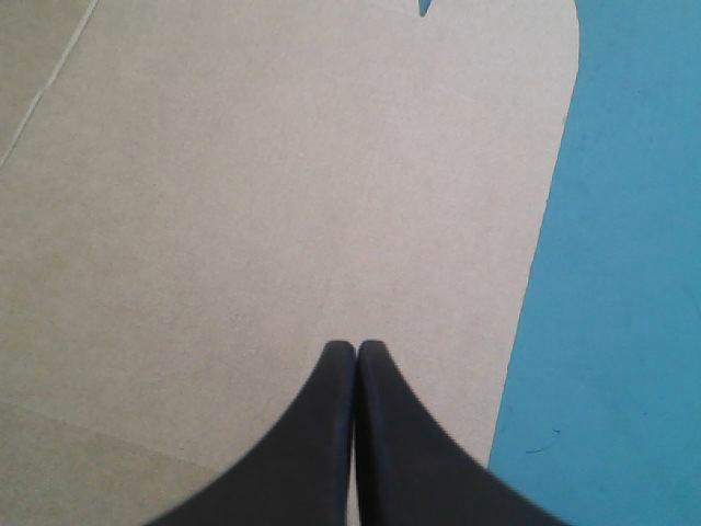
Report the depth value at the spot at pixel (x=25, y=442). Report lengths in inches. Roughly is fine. It's roughly 10 in from the lens.
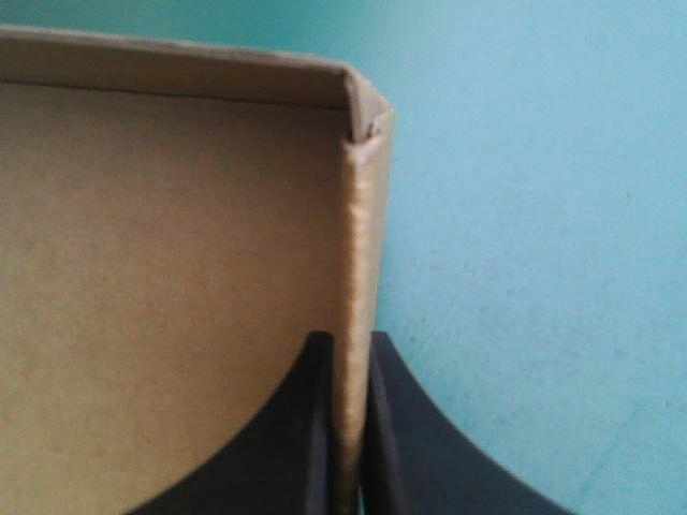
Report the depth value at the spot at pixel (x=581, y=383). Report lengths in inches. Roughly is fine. It's roughly 9 in from the lens.
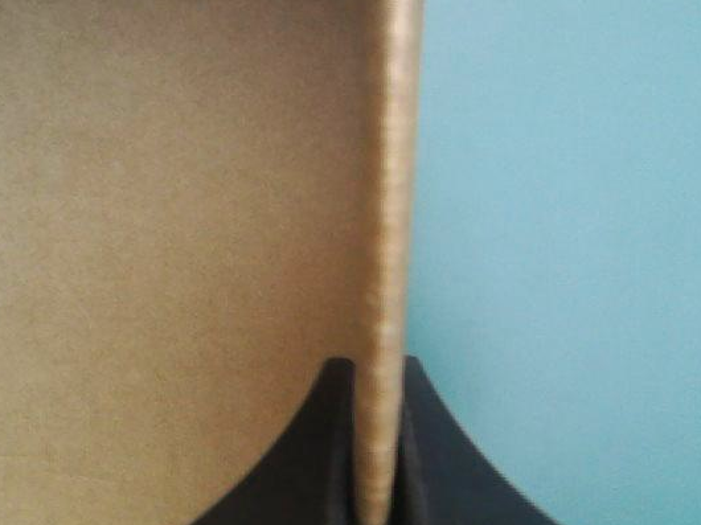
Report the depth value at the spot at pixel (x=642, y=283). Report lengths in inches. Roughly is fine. It's roughly 11 in from the lens.
